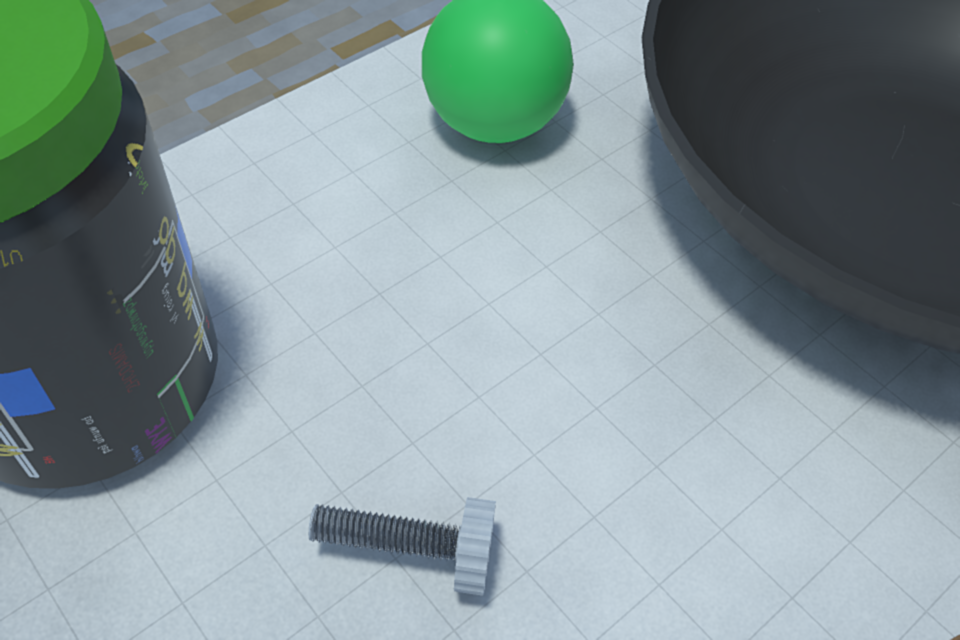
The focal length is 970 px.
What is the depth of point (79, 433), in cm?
19.5
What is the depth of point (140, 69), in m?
1.558
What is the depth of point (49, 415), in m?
0.187
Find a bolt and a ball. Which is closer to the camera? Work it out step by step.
Bolt: pixel (416, 537), depth ≈ 19.9 cm
Ball: pixel (497, 67), depth ≈ 25.3 cm
Comparison: 19.9 < 25.3
Closer to the camera: bolt
